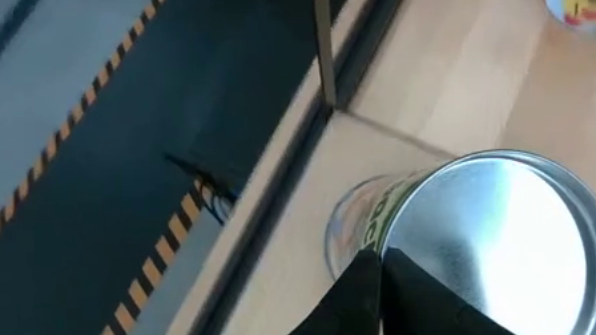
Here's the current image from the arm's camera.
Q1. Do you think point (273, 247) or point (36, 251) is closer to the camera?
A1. point (273, 247)

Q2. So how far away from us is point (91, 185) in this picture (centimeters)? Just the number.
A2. 118.3

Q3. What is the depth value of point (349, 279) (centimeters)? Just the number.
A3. 8.4

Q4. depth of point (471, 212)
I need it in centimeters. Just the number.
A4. 12.8

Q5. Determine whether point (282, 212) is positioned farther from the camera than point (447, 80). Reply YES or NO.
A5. NO.

